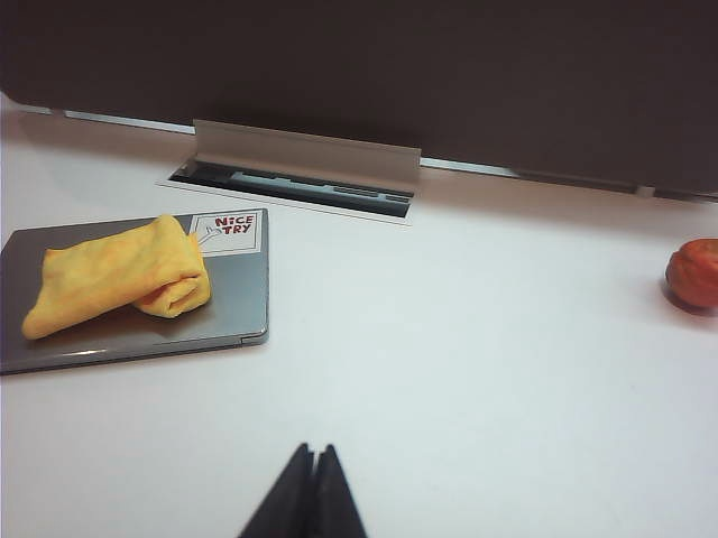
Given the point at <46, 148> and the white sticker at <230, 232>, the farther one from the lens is the point at <46, 148>.
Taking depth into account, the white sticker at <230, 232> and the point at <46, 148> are 45.5 centimeters apart.
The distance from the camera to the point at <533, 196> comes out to 73.7 centimeters.
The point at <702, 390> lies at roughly 48.9 centimeters from the camera.
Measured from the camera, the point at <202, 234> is 65.1 centimeters away.
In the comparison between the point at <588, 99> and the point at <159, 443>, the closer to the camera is the point at <159, 443>.
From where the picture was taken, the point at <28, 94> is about 93.3 centimeters away.
